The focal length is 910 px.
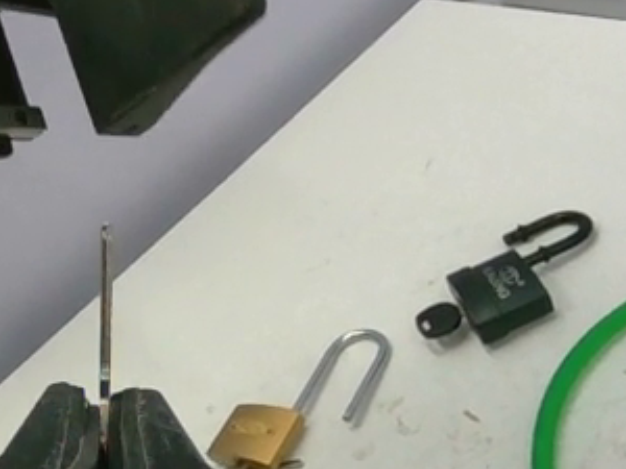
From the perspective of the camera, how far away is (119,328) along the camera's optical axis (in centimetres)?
79.0

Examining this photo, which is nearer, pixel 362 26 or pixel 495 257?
pixel 495 257

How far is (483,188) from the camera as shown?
723 mm

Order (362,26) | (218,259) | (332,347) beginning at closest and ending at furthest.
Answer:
(332,347) → (218,259) → (362,26)

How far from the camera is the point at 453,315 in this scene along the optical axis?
0.615 meters

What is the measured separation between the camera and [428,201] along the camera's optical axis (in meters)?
0.739

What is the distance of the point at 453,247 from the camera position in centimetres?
69.0

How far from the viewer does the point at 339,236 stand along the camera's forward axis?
755 millimetres

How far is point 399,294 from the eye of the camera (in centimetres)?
67.7

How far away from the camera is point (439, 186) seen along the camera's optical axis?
744 millimetres

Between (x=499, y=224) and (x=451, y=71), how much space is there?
0.701ft

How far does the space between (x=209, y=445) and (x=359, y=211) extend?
23.7 centimetres

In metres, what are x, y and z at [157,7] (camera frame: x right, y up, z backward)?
(-0.048, 0.070, -0.280)

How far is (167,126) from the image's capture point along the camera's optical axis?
0.878 m

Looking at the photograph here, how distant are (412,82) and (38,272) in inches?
15.30

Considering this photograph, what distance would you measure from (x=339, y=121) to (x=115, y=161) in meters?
0.212

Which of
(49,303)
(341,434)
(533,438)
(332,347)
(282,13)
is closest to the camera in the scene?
(533,438)

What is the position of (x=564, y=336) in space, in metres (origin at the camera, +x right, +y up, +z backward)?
(0.149, -0.063, -0.591)

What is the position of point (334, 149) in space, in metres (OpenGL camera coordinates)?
(0.016, 0.076, -0.848)

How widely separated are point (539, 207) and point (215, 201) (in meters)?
0.313

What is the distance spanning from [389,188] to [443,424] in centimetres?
24.9

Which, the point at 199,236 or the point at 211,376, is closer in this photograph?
the point at 211,376

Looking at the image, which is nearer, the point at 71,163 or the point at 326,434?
the point at 326,434
